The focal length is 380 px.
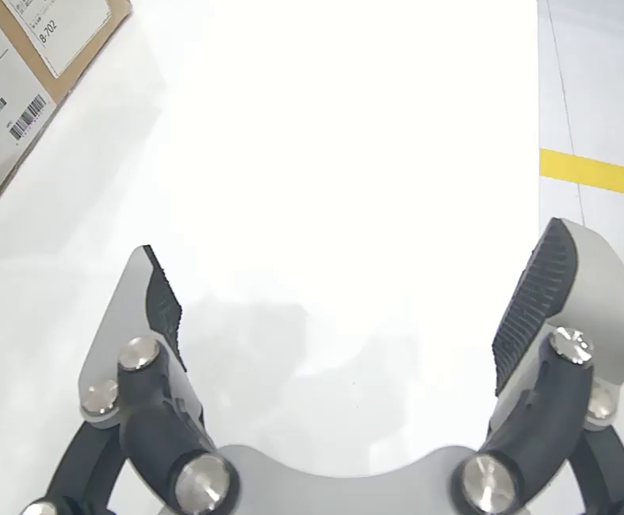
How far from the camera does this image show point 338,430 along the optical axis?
0.217 meters

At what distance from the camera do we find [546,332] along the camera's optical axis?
76 mm

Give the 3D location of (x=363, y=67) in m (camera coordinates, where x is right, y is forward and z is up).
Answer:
(0.039, 0.294, 0.153)

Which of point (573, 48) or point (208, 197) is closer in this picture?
point (208, 197)

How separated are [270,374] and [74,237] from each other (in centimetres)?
14.4

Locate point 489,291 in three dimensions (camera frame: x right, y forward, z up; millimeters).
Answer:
(112, 238, -24)

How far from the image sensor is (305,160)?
0.874 ft

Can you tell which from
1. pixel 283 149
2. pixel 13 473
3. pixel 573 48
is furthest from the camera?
pixel 573 48

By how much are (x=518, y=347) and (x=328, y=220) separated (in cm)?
17.7

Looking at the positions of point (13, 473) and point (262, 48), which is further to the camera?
point (262, 48)

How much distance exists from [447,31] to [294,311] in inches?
11.00

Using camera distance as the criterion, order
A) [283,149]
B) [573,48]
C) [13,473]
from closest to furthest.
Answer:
[13,473] < [283,149] < [573,48]

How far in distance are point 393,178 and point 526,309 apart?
188 millimetres

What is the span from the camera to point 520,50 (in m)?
0.308

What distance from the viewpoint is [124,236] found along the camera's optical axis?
249 mm

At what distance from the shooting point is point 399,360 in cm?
22.7

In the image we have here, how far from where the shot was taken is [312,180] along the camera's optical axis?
262 mm

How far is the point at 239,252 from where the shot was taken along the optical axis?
24.7 cm

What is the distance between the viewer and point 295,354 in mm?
229

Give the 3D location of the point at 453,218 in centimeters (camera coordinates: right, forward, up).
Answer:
(9.6, 25.4, 2.4)

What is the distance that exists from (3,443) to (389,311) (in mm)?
209

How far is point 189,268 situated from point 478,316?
0.583 feet

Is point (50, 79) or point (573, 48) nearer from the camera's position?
point (50, 79)
